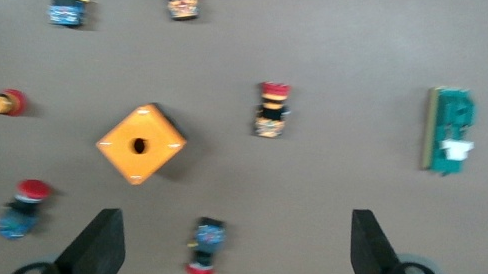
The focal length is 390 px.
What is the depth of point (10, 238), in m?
0.54
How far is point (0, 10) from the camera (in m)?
0.54
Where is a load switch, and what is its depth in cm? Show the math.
Pixel: (449, 130)
Opposite edges: (445, 174), (453, 88)
Apparent size = sqrt((453 - 445)**2 + (174 - 88)**2) = 86 px
Physical size ~ 12.3 cm
Distance = focal length * physical size / apparent size = 390 * 12.3 / 86 = 55.8 cm
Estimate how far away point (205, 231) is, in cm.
54.4
